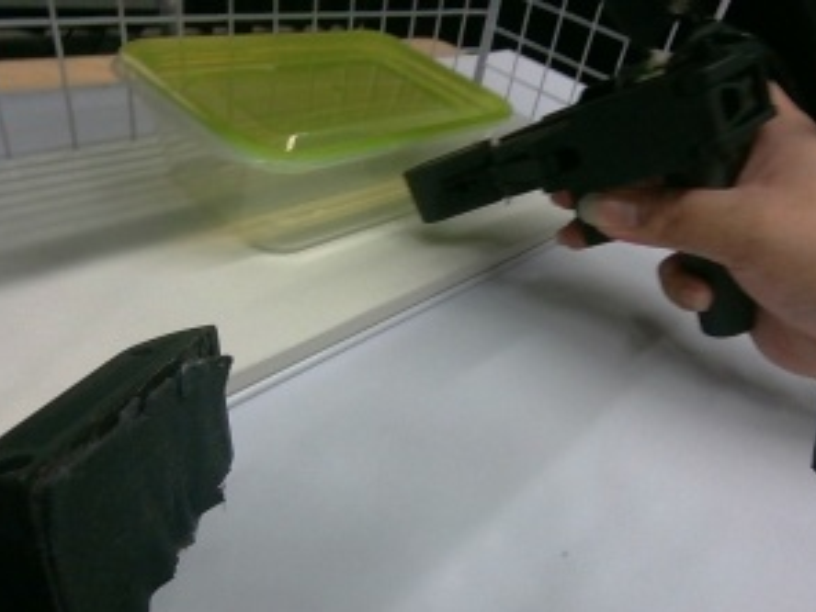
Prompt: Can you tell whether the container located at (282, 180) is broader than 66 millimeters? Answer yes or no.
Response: Yes

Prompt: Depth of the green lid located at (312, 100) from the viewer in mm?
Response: Roughly 312 millimeters

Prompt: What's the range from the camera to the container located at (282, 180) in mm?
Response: Roughly 226 millimeters

